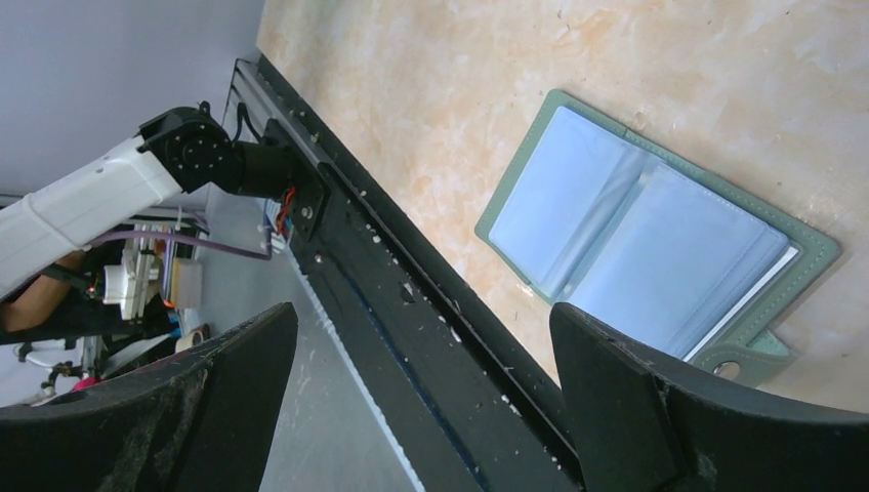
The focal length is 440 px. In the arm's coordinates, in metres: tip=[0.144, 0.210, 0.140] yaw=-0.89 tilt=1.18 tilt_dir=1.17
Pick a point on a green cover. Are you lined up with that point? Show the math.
Green cover: pixel (746, 345)
Spot straight below the gripper: (601, 302)
Offset right in the image ≈ 0.062 m
Offset up in the image ≈ -0.017 m
Image right, in the arm's axes = (cos(yaw), sin(yaw)) = (cos(-0.89), sin(-0.89)) = (0.629, -0.777)
Image up, in the arm's axes = (-sin(yaw), cos(yaw)) = (0.777, 0.629)
Move = offset right · image right + offset up · image up = 0.062 · (0.629, -0.777) + (-0.017) · (0.777, 0.629) = (0.026, -0.059) m
New position = tip + move = (0.144, 0.210) + (0.026, -0.059) = (0.170, 0.151) m
Distance to move = √(0.026² + (-0.059)²) = 0.064 m
Lined up (within 0.02 m)? 0.064 ≥ 0.02, so no
